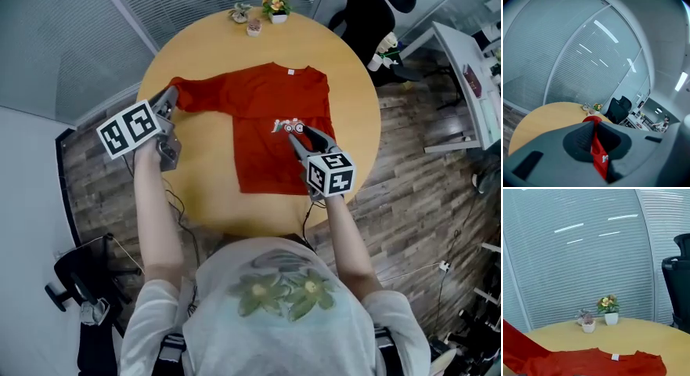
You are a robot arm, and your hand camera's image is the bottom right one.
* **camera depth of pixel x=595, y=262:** 37 in
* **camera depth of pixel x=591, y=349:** 16 in
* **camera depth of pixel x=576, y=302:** 37 in
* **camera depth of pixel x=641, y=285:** 39 in
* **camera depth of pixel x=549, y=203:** 34 in
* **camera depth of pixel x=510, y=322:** 34 in
